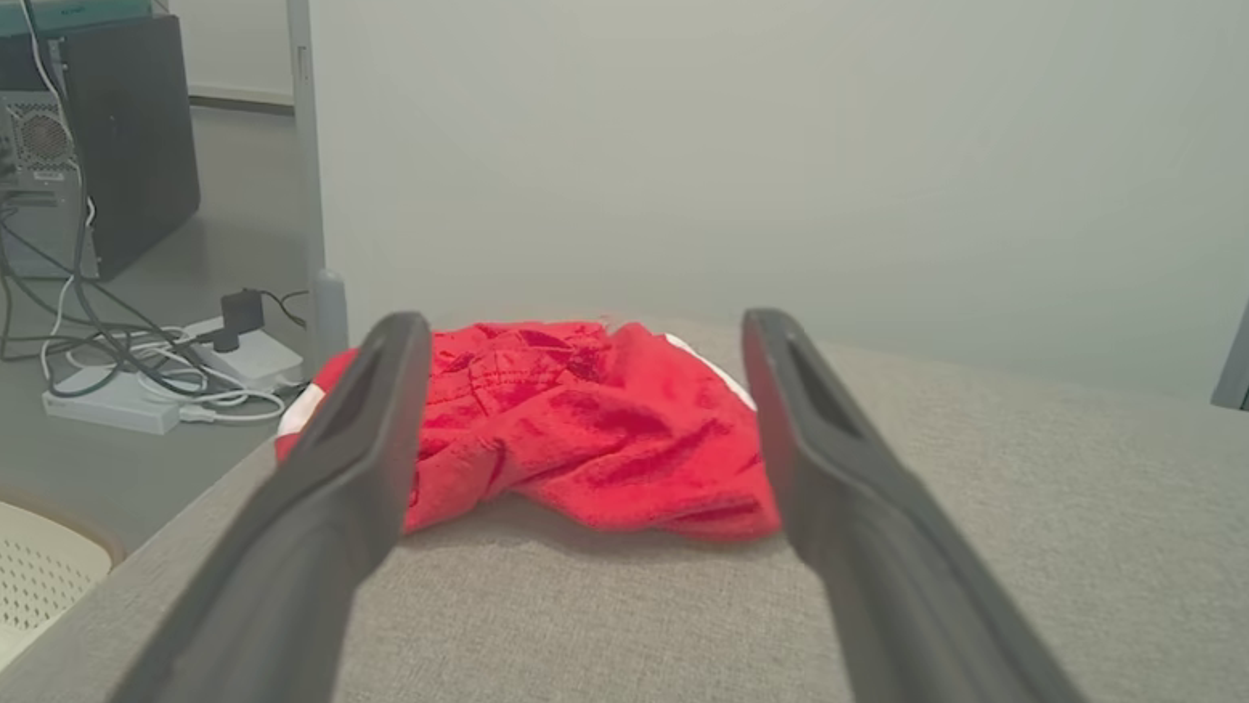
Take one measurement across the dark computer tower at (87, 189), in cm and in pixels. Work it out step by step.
Actual size ≈ 45.4 cm
Opposite edges: (66, 31), (100, 278)
Size in pixels = sqrt((100 - 66)^2 + (278 - 31)^2) = 249 px
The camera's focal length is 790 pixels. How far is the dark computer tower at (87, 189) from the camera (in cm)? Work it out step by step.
Depth = focal length * actual size / size in pixels = 790 * 45.4 / 249 = 144.0 cm
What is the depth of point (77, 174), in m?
1.42
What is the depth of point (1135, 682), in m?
0.27
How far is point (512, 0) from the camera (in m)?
0.79
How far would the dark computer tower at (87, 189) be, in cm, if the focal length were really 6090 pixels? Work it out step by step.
Depth = focal length * actual size / size in pixels = 6090 * 45.4 / 249 = 1110.4 cm
